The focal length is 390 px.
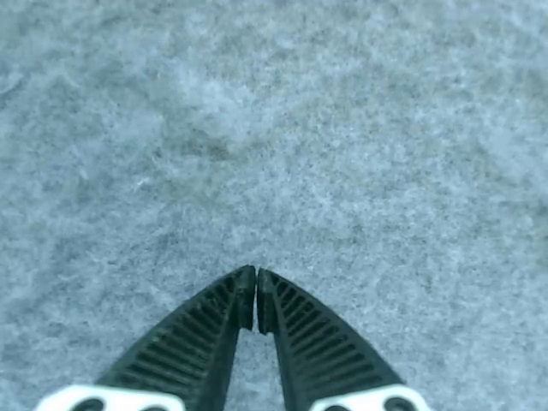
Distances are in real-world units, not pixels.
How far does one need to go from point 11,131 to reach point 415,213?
15.3cm

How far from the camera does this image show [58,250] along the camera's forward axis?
0.455ft

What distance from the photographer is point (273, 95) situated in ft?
0.48

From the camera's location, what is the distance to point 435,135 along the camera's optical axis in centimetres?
14.2

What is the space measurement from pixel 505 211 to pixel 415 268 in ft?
0.12

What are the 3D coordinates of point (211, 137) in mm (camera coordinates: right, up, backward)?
(-27, 26, -143)

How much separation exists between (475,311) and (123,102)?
14.8cm

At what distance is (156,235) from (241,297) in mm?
48

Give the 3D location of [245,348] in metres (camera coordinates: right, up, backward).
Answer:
(-0.013, -0.048, -0.132)

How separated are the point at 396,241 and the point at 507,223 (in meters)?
0.04

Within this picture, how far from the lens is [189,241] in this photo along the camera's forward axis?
0.14m

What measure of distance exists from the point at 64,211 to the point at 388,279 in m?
0.12

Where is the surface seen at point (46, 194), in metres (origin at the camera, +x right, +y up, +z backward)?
(-0.087, 0.004, -0.142)

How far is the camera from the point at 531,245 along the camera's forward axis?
13.5cm

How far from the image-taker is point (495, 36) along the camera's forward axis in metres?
0.15

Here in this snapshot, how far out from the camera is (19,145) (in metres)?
0.14

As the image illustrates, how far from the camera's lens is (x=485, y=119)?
0.467ft

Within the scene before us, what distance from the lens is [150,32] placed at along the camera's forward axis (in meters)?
0.15
